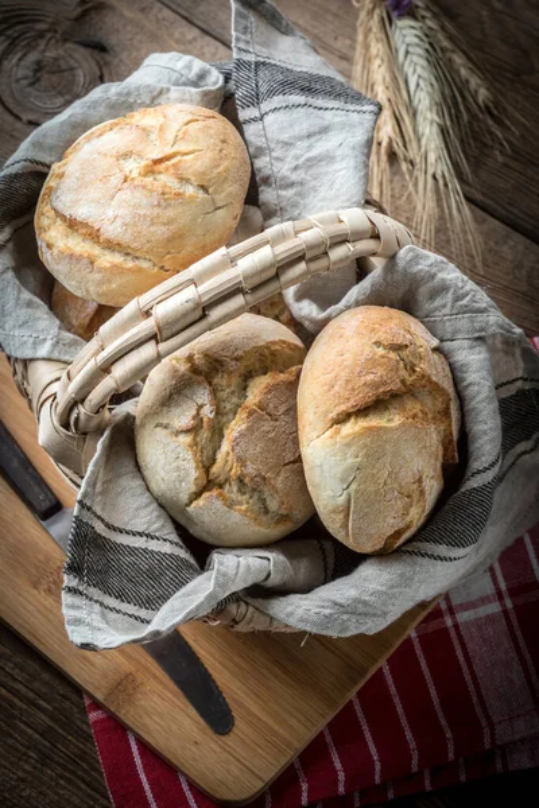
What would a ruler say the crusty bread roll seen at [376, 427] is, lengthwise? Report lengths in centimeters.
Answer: 12.1
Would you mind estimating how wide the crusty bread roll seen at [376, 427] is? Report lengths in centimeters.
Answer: 7.7
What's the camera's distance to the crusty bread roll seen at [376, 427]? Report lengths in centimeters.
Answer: 59.7
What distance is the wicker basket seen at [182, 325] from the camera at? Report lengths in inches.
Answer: 22.5
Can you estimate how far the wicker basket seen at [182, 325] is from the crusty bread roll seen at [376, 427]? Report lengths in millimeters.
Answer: 107
